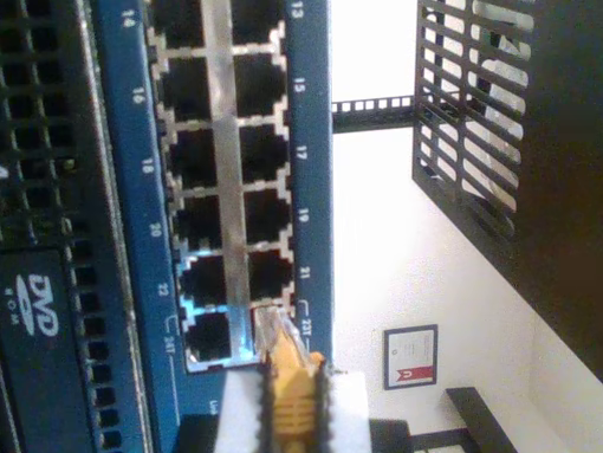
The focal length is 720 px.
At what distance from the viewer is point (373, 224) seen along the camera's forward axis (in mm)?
3626

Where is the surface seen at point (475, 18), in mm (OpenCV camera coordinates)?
(107, -127, 444)

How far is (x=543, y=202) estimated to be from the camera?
1.242 ft

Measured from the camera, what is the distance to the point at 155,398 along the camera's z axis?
162 millimetres

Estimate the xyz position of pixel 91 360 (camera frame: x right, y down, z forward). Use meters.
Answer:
(-0.042, 0.027, 0.146)

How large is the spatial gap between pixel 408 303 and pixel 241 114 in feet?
12.662

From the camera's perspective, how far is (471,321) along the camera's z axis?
4065 mm

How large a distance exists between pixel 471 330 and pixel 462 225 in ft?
12.276

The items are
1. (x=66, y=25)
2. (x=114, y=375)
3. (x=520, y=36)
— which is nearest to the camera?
(x=66, y=25)

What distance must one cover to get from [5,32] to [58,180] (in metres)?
0.027

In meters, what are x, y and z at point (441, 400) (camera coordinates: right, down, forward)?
(0.838, 1.040, 4.311)

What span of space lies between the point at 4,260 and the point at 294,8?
71mm

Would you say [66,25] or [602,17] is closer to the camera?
[66,25]

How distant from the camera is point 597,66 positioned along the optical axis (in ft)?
1.036

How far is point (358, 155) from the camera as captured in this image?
3245 mm

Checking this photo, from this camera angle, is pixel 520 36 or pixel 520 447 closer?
pixel 520 36

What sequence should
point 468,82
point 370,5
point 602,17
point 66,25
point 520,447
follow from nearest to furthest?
point 66,25 → point 602,17 → point 468,82 → point 370,5 → point 520,447

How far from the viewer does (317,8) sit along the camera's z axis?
0.137 meters

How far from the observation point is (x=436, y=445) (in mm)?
3967

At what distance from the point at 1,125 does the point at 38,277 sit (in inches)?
1.16

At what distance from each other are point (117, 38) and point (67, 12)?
12 millimetres

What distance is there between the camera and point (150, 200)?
14.5cm

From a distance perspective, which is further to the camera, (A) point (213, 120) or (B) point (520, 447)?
(B) point (520, 447)
